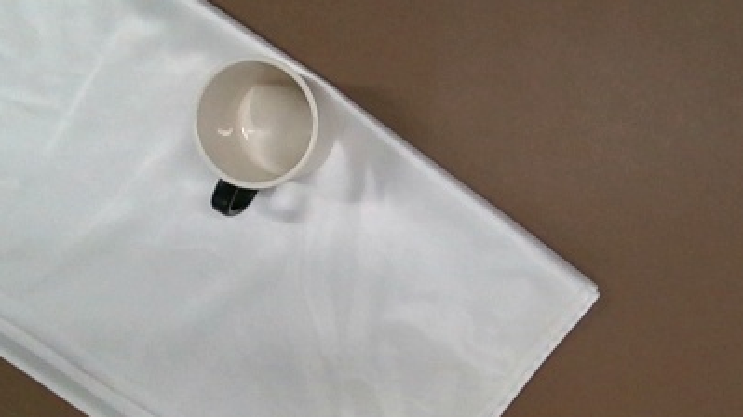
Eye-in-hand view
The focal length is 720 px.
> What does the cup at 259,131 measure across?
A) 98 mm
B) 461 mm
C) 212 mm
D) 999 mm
A) 98 mm
